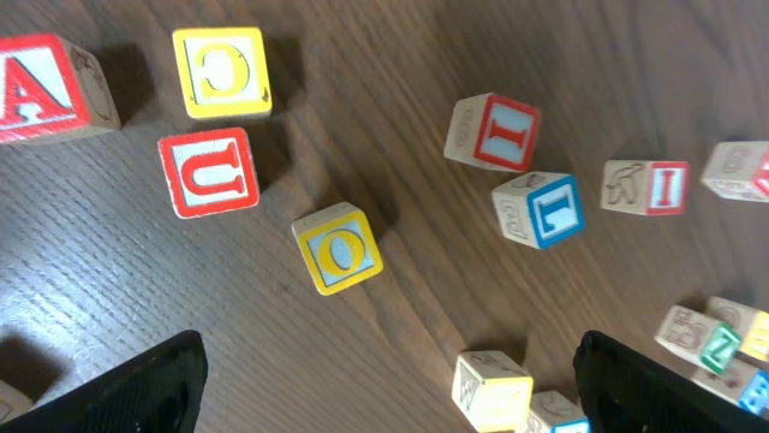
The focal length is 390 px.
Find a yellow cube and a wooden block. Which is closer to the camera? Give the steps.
Yellow cube: pixel (220, 53), depth ≈ 13.9 cm
Wooden block: pixel (332, 233), depth ≈ 16.1 cm
Compare the depths: 13.9 < 16.1
Closer to the camera: yellow cube
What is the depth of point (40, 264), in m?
0.16
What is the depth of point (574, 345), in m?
0.25
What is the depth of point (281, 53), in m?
0.17
